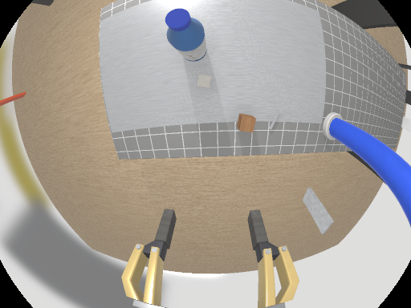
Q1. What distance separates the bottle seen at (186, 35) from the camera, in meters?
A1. The depth is 0.146 meters.

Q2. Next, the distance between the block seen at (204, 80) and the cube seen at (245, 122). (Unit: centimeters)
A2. About 13.5 centimeters, straight-line.

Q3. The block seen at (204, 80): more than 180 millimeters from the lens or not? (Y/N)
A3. Y

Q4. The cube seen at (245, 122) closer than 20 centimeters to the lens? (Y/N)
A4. N

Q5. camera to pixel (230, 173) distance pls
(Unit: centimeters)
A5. The depth is 144.3 centimeters.

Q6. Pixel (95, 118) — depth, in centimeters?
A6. 120.6 centimeters, roughly.

